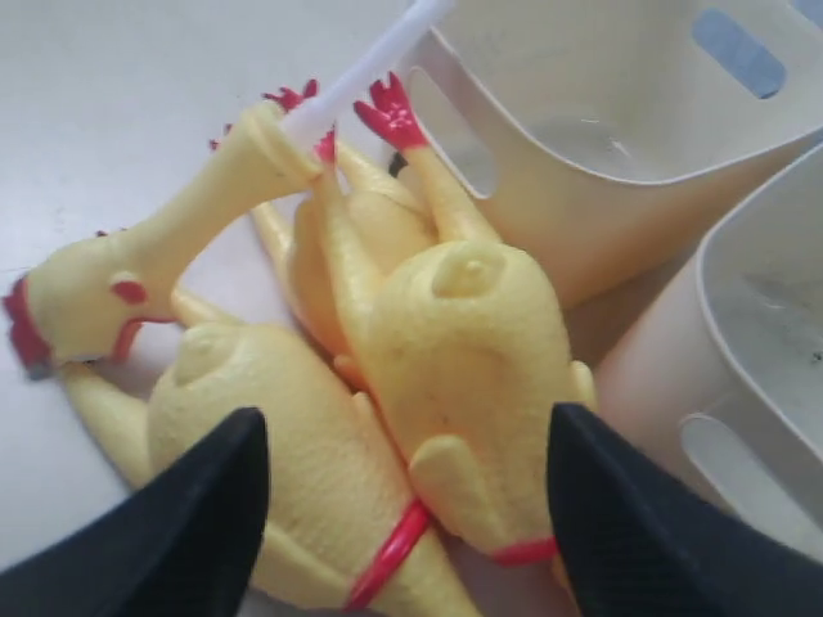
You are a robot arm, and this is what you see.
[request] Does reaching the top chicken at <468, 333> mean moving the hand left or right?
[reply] right
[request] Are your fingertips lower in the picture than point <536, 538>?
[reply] no
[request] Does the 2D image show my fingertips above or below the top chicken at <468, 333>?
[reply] below
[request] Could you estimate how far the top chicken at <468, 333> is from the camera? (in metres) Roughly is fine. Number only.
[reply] 0.22
